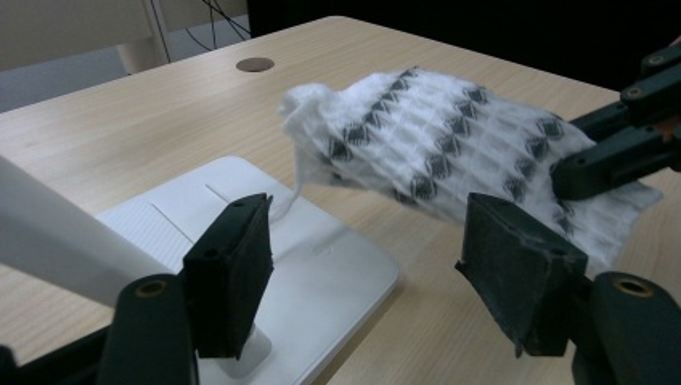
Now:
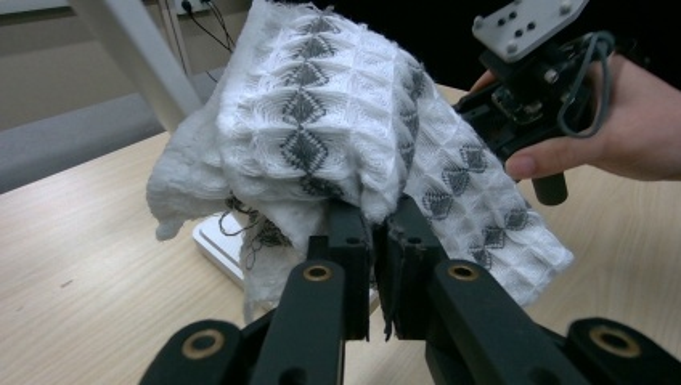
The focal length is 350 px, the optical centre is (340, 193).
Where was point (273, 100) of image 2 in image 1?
moved
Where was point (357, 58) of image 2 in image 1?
moved
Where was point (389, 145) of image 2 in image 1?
moved
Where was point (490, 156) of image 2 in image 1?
moved
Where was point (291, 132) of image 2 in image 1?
moved
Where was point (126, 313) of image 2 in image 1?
out of view
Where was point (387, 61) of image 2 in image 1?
moved
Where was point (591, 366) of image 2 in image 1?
on the gripper
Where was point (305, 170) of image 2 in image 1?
moved
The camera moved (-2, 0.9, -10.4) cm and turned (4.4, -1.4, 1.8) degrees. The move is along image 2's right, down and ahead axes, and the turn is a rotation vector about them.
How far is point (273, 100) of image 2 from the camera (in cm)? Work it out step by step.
In image 1: it moved, so can't triangulate
Estimated depth ≈ 8.9 cm
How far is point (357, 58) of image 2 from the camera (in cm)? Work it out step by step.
In image 1: it moved, so can't triangulate
Estimated depth ≈ 9.7 cm
